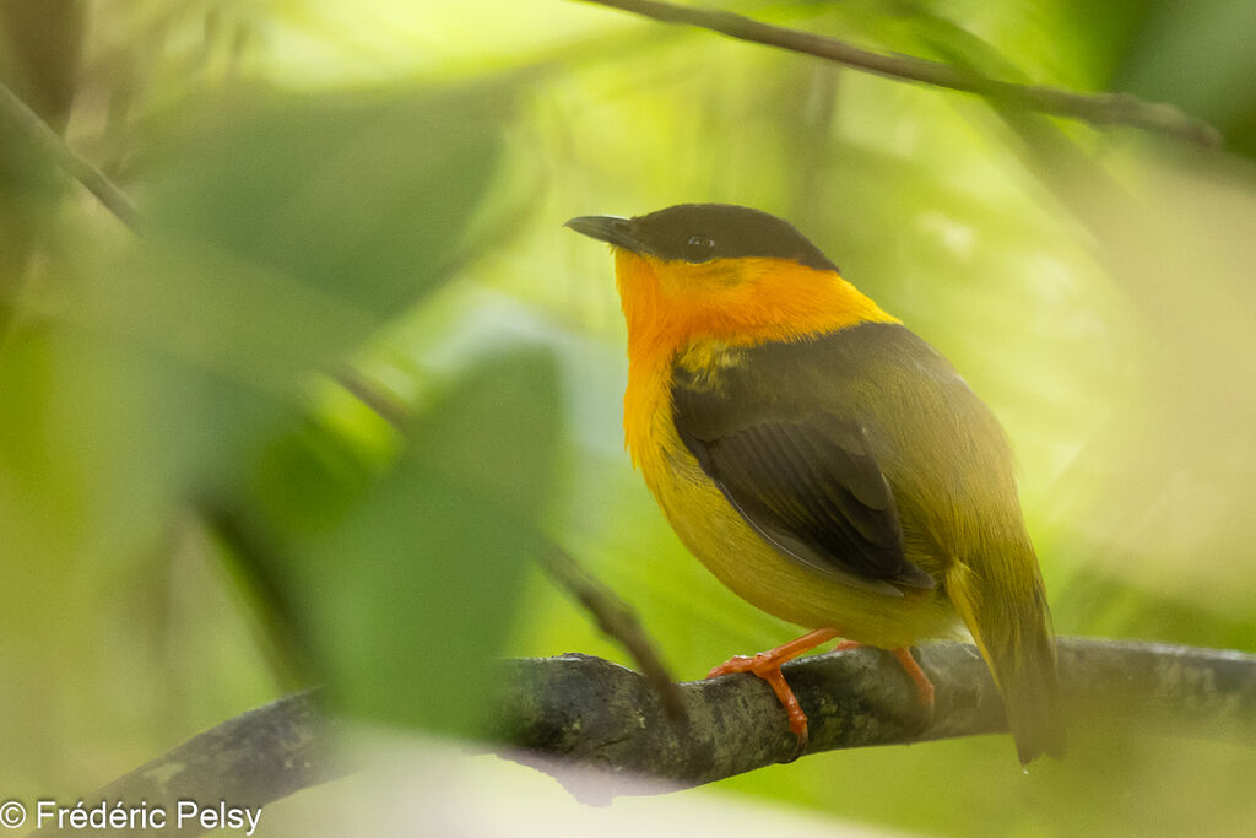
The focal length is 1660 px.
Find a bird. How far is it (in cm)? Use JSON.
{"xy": [826, 457], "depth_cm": 23.5}
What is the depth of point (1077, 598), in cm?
21.2
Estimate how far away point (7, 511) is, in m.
0.163
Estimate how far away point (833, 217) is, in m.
0.232
